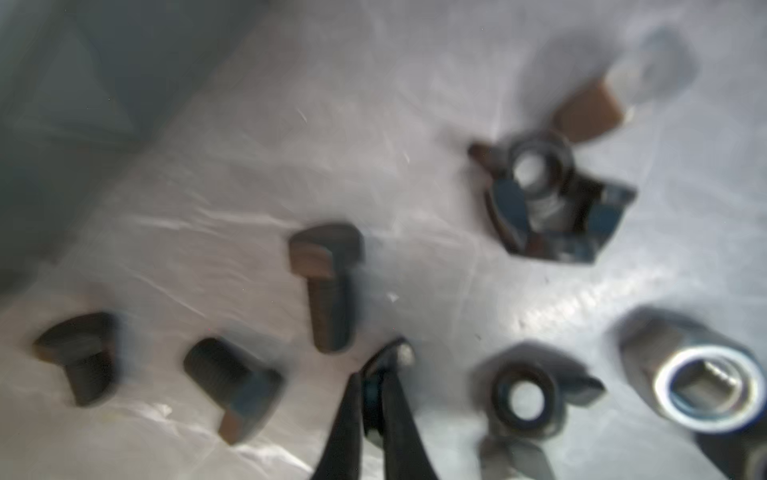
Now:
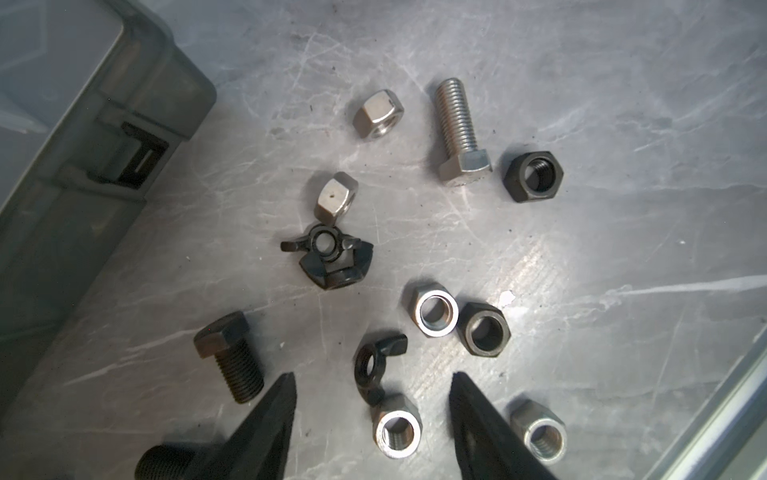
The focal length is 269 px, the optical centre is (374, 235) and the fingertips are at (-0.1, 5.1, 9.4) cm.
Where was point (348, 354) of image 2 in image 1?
[483, 356]
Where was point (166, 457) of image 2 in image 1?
[219, 357]
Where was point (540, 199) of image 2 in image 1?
out of view
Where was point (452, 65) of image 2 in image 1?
out of view
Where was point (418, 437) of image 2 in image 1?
out of view
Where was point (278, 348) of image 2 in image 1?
[385, 300]
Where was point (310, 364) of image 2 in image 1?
[422, 342]
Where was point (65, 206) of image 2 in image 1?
out of view
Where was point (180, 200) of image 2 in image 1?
[320, 19]
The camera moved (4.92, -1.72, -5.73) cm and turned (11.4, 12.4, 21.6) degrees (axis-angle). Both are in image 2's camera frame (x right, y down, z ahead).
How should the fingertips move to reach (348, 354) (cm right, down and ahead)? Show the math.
Same point in image 1: (483, 356)
Lens distortion: small
With the camera's turn undone = (483, 356) rotated by (-11.4, -12.4, -21.6) degrees = (474, 372)
Disparity in x = 474 − 348 = 126 px
Pixels from centre = 474 − 374 = 100 px
Depth = (focal length × move right − pixels from centre × move ahead) / disparity = (269 × 4.92 − 100 × (-5.73)) / 126 = (1323.48 − (-573)) / 126 = 1896.48 / 126 = 15.1 cm
Right of the camera ≈ -1.4 cm
Down from the camera ≈ 6.2 cm
Offset = (right, down, depth) − fingertips = (-1.4, 6.2, 15.1) − (-0.1, 5.1, 9.4) = (-1.3, 1.1, 5.7) cm
Would closing now pinch that exact spot? no
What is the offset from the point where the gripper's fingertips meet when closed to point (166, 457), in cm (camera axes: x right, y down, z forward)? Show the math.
Same point in image 1: (219, 357)
Lens distortion: small, but non-square pixels can throw off triangulation
Depth by eye ≈ 13.9 cm
Right of the camera ≈ -10.7 cm
Down from the camera ≈ 10.7 cm
Offset = (right, down, depth) − fingertips = (-10.7, 10.7, 13.9) − (-0.1, 5.1, 9.4) = (-10.6, 5.6, 4.5) cm
Would closing now pinch that exact spot? no
